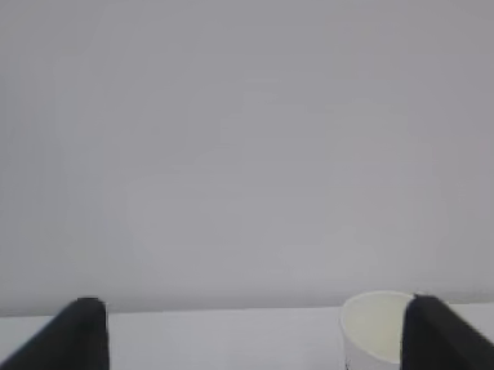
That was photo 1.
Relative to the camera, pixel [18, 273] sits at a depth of 70.2 cm.
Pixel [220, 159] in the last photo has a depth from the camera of 64.2 cm.
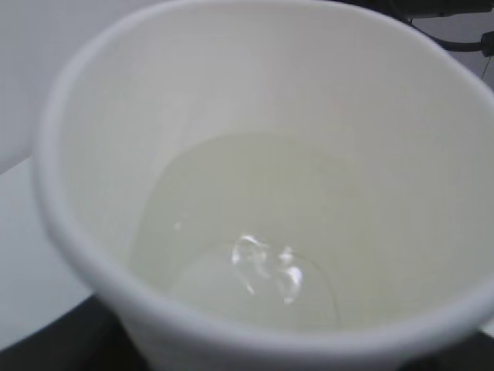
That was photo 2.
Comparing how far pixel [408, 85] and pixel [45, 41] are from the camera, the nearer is pixel [408, 85].
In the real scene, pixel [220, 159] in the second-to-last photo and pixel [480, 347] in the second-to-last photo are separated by 55.1 cm, point to point.
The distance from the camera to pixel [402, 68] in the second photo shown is 9.3 cm.
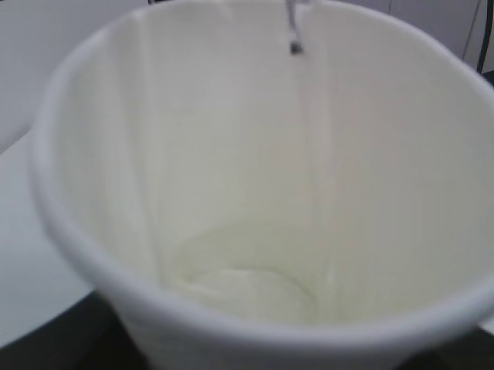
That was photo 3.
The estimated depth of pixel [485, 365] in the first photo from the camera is 9.2 cm.
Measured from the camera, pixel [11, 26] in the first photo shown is 57.5 cm away.
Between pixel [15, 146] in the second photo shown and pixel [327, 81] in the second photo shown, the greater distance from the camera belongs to pixel [15, 146] in the second photo shown.
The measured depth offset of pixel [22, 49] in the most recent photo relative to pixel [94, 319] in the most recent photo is 48.1 cm.
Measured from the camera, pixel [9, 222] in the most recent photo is 42.4 cm away.
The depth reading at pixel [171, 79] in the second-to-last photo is 10.3 cm.
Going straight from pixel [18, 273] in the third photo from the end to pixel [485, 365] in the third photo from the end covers 67.7 cm.
